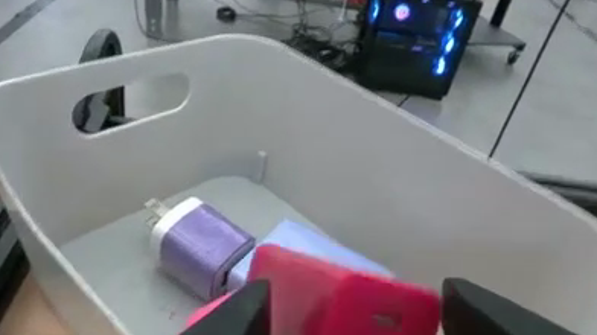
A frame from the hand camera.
Looking through the camera, pixel (220, 315) is about 0.08 meters away.
The camera sees the white plastic bin at (486, 220) at a depth of 0.19 meters.
Looking at pixel (459, 41) and pixel (584, 17), the one further back is pixel (584, 17).
The estimated distance from the white plastic bin at (486, 220) to pixel (579, 163) is 2.26 meters.
